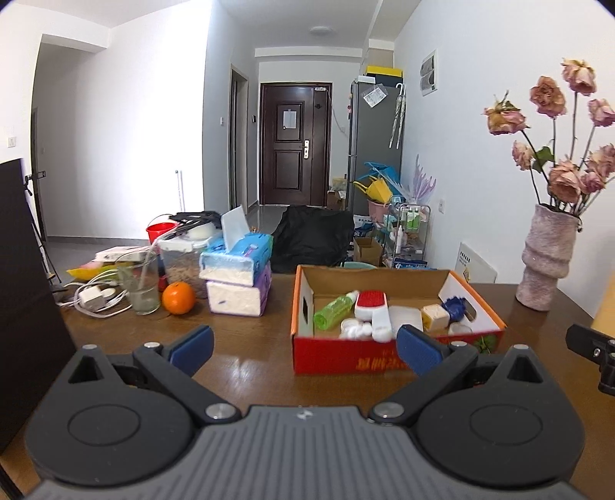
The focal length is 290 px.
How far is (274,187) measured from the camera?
4762 mm

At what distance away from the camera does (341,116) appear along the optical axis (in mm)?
4216

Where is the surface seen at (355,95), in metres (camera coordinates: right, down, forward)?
(0.515, -1.680, 2.643)

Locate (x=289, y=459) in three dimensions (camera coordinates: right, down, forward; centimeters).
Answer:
(-0.3, 3.8, 4.4)

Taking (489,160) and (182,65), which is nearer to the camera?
(489,160)

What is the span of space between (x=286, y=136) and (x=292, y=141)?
0.455 ft

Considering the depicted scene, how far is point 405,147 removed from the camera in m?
2.674

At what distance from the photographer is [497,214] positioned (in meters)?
1.122

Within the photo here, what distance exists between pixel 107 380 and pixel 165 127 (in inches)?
117.93

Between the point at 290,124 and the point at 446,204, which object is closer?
the point at 446,204

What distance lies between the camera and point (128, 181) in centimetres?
261.8

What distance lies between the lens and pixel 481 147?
48.30 inches

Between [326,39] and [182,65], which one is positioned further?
[326,39]

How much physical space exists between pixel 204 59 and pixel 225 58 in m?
0.631

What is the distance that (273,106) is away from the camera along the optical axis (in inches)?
167.48

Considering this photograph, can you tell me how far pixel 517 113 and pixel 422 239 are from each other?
1815 millimetres

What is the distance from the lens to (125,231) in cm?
284.0

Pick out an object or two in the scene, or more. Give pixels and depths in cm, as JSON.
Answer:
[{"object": "cardboard box", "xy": [345, 355], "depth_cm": 36.4}, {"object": "table", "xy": [246, 357], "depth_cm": 41.3}]
